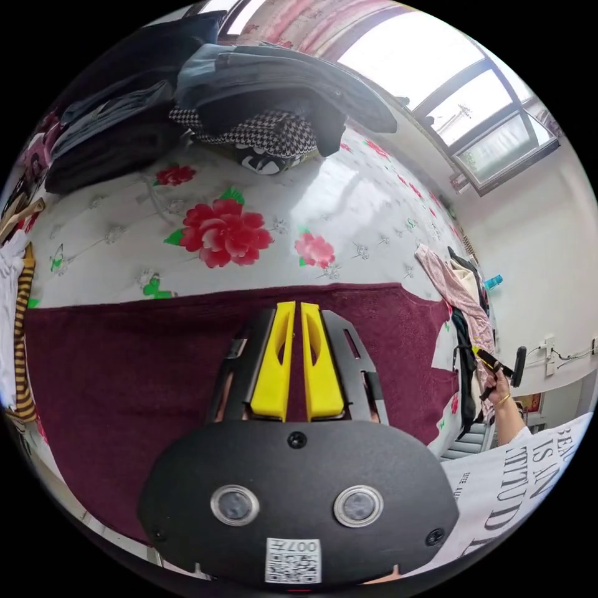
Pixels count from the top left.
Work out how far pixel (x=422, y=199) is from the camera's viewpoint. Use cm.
90.5

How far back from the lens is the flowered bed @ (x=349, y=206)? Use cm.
42.2

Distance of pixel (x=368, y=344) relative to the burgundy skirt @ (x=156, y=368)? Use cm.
32.0

